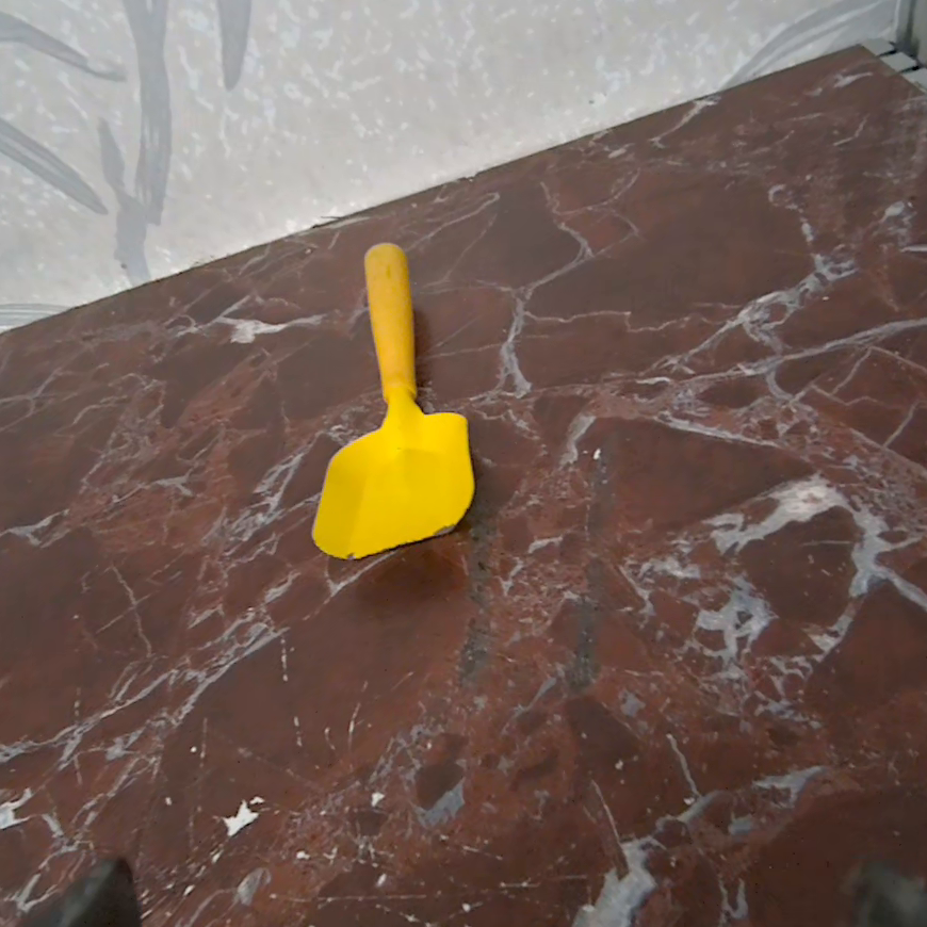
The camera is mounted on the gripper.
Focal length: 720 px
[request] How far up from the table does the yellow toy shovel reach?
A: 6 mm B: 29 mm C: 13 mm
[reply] B
